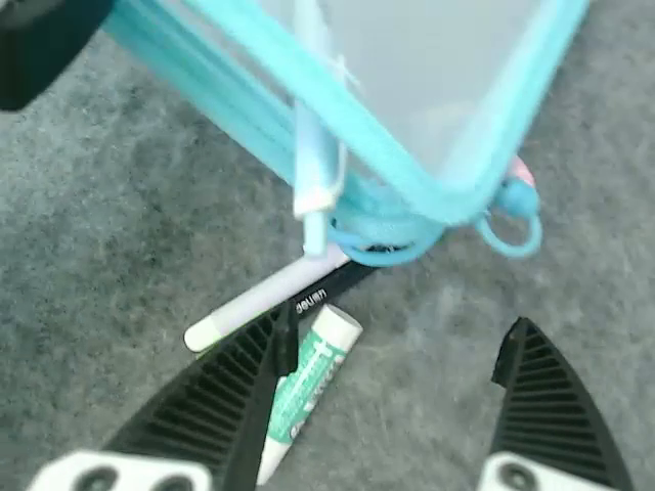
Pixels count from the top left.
Between point x=575, y=445 and point x=618, y=148, the one more in the foreground is point x=575, y=445.
Point x=596, y=449 lies at roughly 3.2 inches from the camera.
From the look of it, point x=273, y=224 is 8.1 inches from the camera.
The camera sees point x=313, y=190 at a depth of 4.6 inches.
